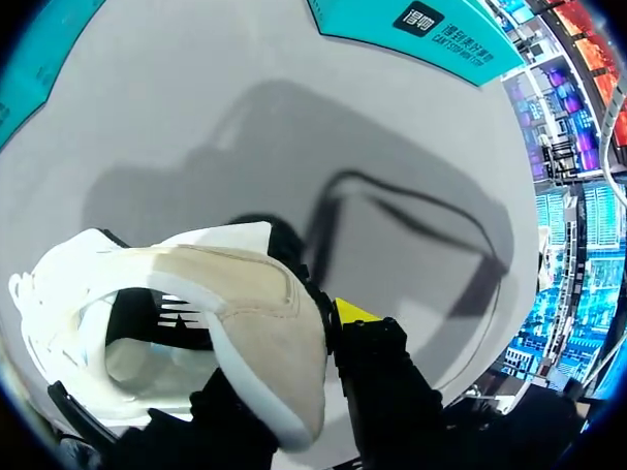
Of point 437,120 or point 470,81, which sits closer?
point 437,120

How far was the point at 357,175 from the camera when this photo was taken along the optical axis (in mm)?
193

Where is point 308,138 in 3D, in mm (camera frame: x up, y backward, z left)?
(84, -179, 5)

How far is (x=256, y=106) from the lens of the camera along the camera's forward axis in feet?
0.541

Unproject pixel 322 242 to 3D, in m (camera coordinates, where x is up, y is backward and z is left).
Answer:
(-0.006, -0.184, -0.008)

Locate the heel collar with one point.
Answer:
[260,294]

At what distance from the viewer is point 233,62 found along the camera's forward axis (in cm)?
15.5

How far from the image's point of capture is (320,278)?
18.4cm

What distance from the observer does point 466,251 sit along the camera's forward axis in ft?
0.798

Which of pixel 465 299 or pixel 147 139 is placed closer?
pixel 147 139

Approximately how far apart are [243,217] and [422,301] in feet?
0.681

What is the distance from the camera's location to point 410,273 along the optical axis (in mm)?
212

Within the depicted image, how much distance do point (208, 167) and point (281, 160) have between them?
61 mm

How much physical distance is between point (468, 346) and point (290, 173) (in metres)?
0.370

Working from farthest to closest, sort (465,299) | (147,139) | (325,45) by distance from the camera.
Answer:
(465,299) > (325,45) > (147,139)

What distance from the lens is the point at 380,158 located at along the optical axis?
0.201 m

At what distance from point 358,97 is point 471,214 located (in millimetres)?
216

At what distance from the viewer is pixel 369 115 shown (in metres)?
0.197
